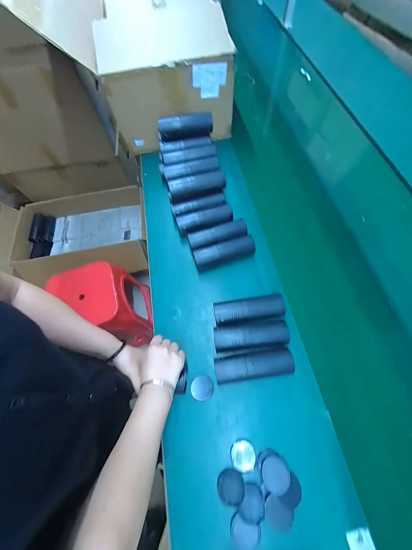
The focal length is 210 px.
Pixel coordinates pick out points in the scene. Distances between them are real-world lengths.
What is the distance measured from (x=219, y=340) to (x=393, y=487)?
0.459m

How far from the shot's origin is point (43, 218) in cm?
124.4

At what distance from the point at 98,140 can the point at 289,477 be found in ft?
4.707

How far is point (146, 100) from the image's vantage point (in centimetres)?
65.2

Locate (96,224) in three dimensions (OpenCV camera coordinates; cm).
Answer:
(-64.6, -29.5, 123.8)

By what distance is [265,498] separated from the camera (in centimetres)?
37.5

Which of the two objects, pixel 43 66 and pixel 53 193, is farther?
pixel 53 193

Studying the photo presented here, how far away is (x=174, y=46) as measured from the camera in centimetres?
93.1

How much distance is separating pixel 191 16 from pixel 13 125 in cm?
87.5

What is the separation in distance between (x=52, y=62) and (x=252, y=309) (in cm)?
115.0

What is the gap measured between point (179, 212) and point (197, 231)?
0.304ft

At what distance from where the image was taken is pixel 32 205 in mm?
1195

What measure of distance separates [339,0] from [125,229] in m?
1.711

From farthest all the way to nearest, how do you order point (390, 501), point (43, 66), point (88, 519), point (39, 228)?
point (39, 228), point (43, 66), point (390, 501), point (88, 519)

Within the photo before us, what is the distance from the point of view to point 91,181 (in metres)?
1.249

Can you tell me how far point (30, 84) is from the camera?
84.0 cm

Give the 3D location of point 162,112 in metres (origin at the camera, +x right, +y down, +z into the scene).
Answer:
(-0.143, -0.537, 0.696)

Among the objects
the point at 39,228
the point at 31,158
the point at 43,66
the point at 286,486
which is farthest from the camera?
the point at 39,228

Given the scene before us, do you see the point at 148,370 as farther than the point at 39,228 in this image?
No

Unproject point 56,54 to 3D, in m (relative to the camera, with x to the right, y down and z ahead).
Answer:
(-0.545, -0.803, 0.768)

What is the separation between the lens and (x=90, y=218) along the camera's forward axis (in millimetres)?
1254

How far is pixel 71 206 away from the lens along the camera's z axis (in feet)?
4.065

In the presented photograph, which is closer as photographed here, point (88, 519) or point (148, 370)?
point (88, 519)
